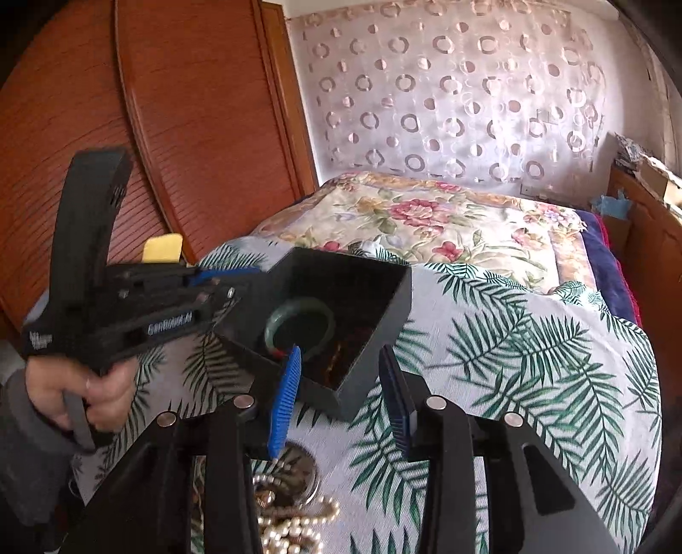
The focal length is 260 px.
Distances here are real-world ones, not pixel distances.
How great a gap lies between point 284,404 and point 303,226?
0.927 meters

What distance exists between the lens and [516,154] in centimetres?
135.5

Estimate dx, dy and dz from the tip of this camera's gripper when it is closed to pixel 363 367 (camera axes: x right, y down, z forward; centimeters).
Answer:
(1.4, 1.5, 3.4)

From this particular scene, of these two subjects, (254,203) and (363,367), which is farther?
(254,203)

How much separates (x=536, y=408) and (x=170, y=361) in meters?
0.367

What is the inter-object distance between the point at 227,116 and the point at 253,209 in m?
0.448

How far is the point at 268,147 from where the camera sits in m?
1.087

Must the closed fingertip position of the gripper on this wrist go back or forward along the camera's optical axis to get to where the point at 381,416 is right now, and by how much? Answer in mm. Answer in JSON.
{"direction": "forward", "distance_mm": 49}

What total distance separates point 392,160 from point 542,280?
1.622 m

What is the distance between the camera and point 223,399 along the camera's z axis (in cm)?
20.8

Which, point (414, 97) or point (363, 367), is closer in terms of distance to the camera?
point (363, 367)

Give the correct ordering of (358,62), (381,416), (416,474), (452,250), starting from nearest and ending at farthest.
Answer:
(416,474) < (381,416) < (452,250) < (358,62)

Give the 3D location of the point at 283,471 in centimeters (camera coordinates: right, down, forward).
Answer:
(-4.1, 13.4, 15.4)

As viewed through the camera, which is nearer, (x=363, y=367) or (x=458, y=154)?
(x=363, y=367)

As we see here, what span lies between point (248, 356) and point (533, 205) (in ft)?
4.266

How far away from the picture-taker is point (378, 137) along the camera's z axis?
70.86 inches

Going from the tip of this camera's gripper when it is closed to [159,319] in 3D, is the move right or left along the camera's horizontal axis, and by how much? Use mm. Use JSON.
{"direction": "left", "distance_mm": 84}

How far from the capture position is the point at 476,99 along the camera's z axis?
1.251m

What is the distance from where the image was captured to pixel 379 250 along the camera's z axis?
71.9 centimetres

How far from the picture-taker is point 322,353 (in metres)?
0.227

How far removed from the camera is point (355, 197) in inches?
46.21

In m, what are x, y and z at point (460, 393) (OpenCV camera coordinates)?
(0.094, 0.083, 0.177)

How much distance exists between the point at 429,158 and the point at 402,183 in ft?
2.421

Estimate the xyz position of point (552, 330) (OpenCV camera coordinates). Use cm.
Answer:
(20.9, 4.2, 19.3)

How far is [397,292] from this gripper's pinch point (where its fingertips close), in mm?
82

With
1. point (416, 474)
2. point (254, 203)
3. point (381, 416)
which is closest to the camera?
point (416, 474)

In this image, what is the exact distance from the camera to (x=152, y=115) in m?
0.562
